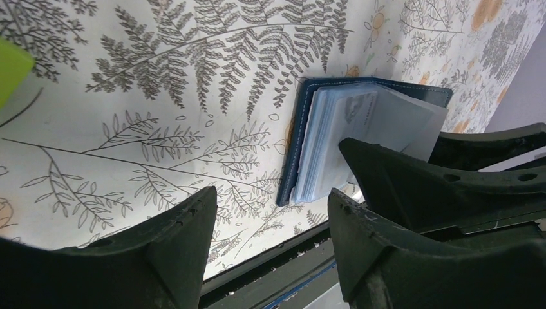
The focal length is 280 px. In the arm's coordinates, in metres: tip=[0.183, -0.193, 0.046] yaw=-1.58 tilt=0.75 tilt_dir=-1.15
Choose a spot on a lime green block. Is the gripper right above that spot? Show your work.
Lime green block: pixel (16, 58)
Spot straight below the gripper: (232, 162)
Error right in the image ≈ -0.077 m
Error up in the image ≈ 0.077 m
Image right, in the arm's axes = (cos(yaw), sin(yaw)) = (cos(-1.58), sin(-1.58)) = (-0.009, -1.000)
Image up, in the arm's axes = (-sin(yaw), cos(yaw)) = (1.000, -0.009)
Move = error right × image right + error up × image up = -0.077 × (-0.009, -1.000) + 0.077 × (1.000, -0.009) = (0.078, 0.076) m
Goal = tip + move = (0.183, -0.193) + (0.078, 0.076) = (0.261, -0.117) m
Length of the move = √(0.078² + 0.076²) = 0.109 m
Lined up (within 0.02 m)? 0.109 ≥ 0.02, so no
